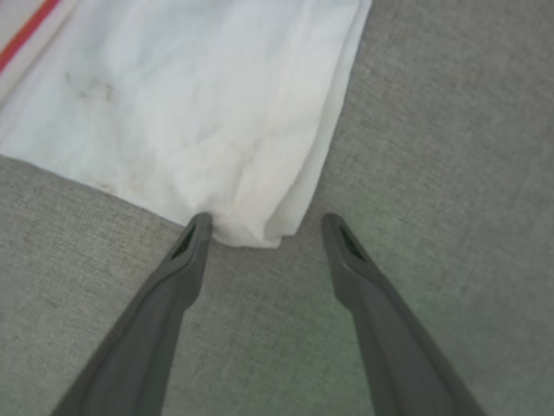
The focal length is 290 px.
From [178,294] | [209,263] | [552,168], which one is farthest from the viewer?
[552,168]

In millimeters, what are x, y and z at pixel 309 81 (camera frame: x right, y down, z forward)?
(11, -44, 96)

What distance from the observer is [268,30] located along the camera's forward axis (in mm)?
94

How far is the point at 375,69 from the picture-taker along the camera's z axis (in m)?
0.102

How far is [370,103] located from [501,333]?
0.359ft

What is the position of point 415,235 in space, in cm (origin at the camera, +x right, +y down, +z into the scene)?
(5.2, 1.0, 10.7)

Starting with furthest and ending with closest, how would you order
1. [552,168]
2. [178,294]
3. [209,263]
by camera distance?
[552,168]
[209,263]
[178,294]

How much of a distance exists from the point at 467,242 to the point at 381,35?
0.085 meters

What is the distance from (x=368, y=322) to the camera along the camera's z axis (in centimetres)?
7.0

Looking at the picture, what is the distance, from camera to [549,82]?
0.380 feet

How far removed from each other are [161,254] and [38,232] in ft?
0.136

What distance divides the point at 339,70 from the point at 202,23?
49mm

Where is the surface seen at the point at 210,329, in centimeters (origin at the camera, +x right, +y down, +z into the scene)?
(-2.4, 4.3, 9.9)

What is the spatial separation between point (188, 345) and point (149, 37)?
106 millimetres

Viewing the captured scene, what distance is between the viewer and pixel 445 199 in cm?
10.9

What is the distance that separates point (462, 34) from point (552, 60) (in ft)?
0.149

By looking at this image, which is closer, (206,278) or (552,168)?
(206,278)

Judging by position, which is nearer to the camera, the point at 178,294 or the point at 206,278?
the point at 178,294

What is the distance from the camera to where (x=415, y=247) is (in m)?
0.108

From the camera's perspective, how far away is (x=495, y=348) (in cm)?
11.8

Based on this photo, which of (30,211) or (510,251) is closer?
(30,211)

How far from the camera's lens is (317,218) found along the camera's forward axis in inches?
3.97

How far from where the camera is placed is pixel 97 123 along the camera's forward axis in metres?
0.087
